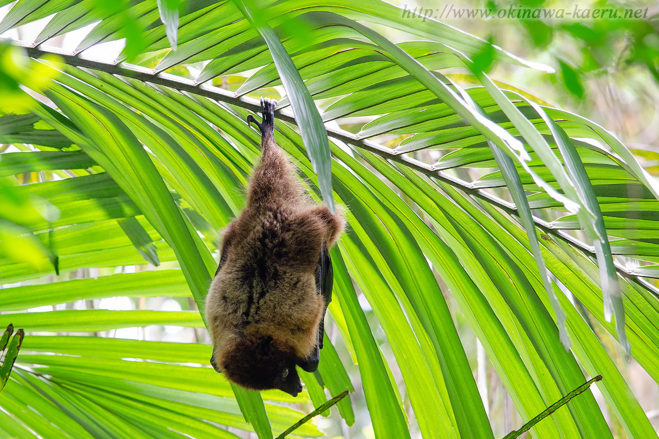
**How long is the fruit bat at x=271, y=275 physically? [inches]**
I'd guess 10.2 inches.

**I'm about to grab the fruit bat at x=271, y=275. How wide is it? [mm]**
The fruit bat at x=271, y=275: about 104 millimeters.

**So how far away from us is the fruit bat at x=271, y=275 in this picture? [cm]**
Estimated at 65.1 centimeters.

